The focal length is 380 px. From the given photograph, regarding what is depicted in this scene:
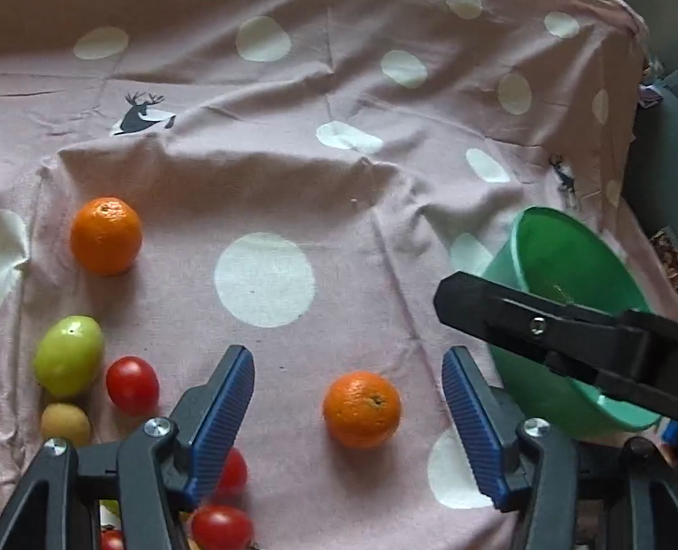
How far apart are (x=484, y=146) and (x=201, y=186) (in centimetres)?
39.7

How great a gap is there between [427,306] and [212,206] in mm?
165

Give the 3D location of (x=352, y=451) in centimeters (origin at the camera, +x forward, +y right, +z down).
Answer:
(20.2, 0.7, 10.2)

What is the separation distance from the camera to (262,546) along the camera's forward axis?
0.506ft

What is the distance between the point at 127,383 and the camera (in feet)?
0.518

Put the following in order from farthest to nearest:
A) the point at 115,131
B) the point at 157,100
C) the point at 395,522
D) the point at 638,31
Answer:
the point at 638,31, the point at 157,100, the point at 115,131, the point at 395,522

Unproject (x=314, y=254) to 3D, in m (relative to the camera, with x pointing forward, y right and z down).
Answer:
(0.272, -0.018, -0.015)

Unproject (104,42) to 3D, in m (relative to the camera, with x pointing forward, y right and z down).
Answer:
(0.311, -0.275, -0.264)

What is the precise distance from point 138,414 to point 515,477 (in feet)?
0.554

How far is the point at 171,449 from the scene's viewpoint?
6.8 centimetres

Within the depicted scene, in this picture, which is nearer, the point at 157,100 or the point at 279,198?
the point at 279,198

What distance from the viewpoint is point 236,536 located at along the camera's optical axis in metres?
0.136

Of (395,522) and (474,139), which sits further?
(474,139)

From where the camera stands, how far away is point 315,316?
246mm

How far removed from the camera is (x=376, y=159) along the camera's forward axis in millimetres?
313

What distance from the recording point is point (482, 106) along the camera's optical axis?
0.504 meters

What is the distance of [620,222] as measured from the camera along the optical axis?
57.9cm

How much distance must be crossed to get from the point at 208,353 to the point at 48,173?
158 mm

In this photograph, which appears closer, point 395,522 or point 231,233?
point 395,522

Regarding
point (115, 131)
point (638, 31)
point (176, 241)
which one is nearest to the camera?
point (176, 241)

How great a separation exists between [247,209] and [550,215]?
25.5cm

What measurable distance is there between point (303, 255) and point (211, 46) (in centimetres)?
27.2

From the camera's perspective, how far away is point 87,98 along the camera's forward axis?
0.267 metres
